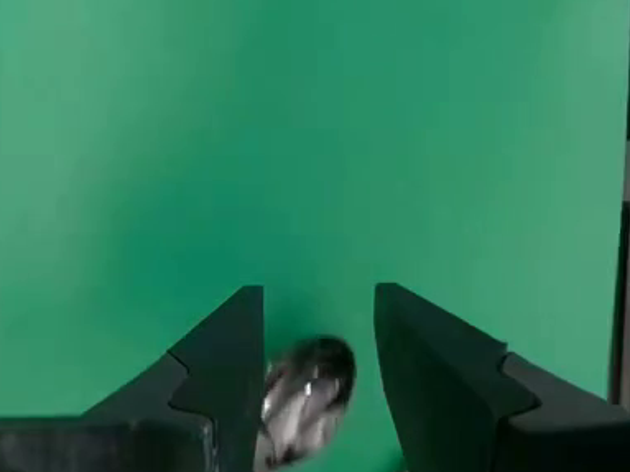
- Compute the depth of point 515,163 in camera coordinates. Tell me briefly.
- 8.1 in, roughly.
- Tell me the distance from the viewpoint to point 267,224. Tell me briefly.
- Around 6.9 in.
- What distance separates the metal spoon seen at 301,397 from the camera? Tell me briefly.
- The camera is 6.5 in from the metal spoon seen at 301,397.
- From the camera, how far is point 349,0? Tell me briefly.
- Roughly 7.1 in.
- What is the depth value of point 157,283? Tell me briefly.
- Approximately 6.4 in.
